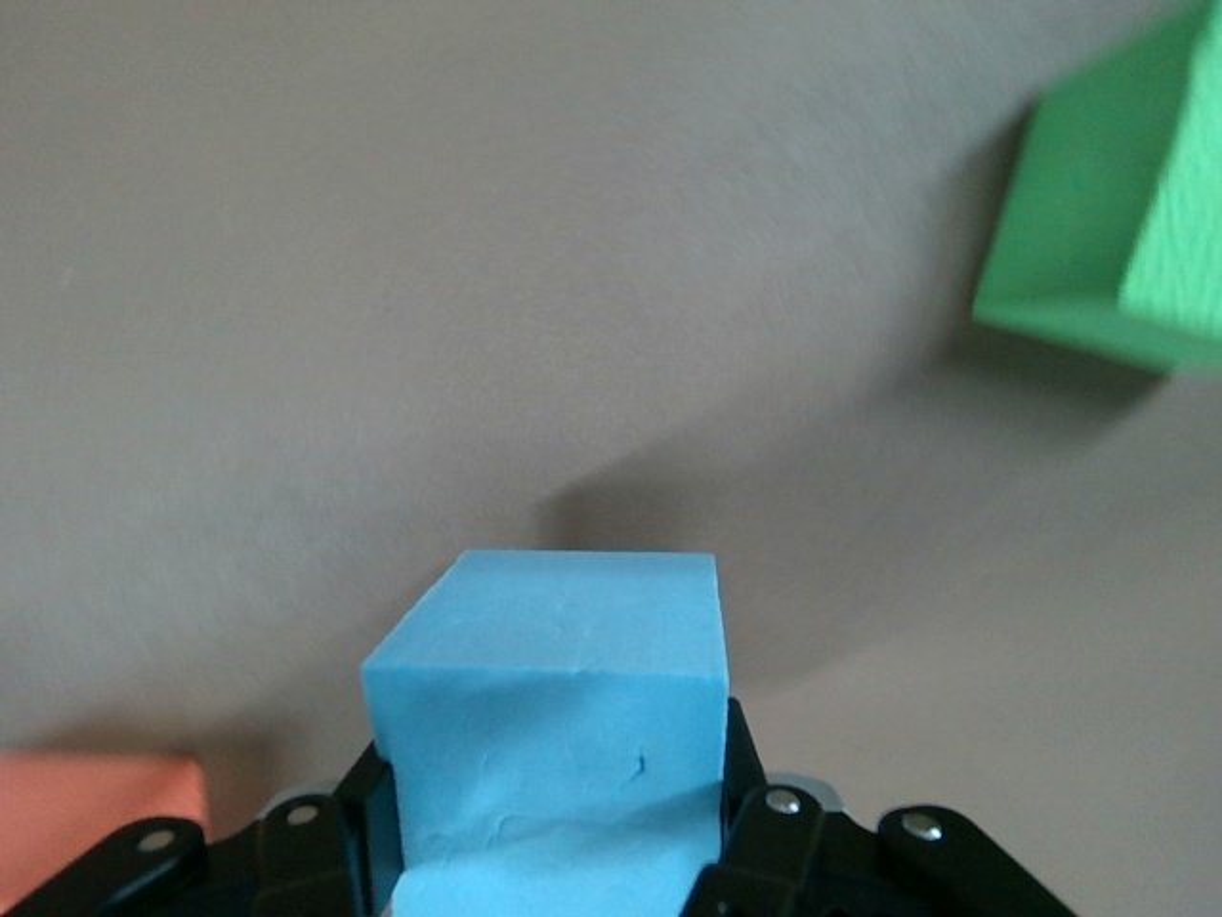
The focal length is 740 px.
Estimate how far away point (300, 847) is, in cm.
10.2
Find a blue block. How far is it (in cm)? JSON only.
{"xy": [548, 692], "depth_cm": 12.0}
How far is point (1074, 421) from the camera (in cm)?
20.1
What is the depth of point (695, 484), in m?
0.206
